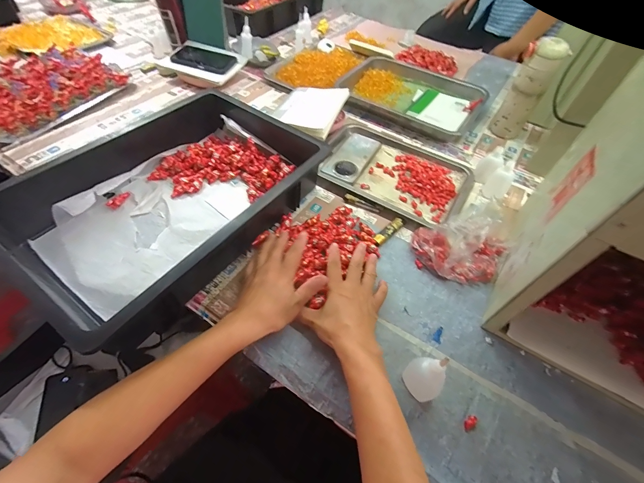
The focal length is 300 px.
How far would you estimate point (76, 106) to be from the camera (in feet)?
2.358

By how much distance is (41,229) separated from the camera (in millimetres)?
477

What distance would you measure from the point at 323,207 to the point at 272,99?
398 mm

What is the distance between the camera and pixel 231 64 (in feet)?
2.558

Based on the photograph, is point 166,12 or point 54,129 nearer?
point 54,129

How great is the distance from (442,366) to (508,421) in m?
0.137

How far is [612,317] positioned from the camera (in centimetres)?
44.1

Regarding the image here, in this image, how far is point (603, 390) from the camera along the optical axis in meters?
0.389

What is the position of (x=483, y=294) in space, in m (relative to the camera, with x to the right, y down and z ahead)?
(0.255, 0.084, 0.480)

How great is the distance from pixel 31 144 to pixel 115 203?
28.9 cm

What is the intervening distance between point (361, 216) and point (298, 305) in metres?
0.231

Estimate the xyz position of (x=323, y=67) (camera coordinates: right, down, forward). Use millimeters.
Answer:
(4, -471, 825)

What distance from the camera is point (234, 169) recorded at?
1.925 ft

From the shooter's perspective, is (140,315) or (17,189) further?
(17,189)

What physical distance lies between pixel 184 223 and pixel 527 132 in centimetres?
81.7

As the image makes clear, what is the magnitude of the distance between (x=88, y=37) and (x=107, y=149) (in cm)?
73.6

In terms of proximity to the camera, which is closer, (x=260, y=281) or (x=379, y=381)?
(x=379, y=381)

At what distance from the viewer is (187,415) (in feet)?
3.183

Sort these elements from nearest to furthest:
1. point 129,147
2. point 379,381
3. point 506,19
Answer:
1. point 379,381
2. point 129,147
3. point 506,19

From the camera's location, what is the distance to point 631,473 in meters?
0.340

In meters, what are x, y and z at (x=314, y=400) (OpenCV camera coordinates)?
(-0.010, 0.196, 0.376)

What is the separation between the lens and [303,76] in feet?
2.672

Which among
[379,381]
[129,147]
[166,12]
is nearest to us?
[379,381]
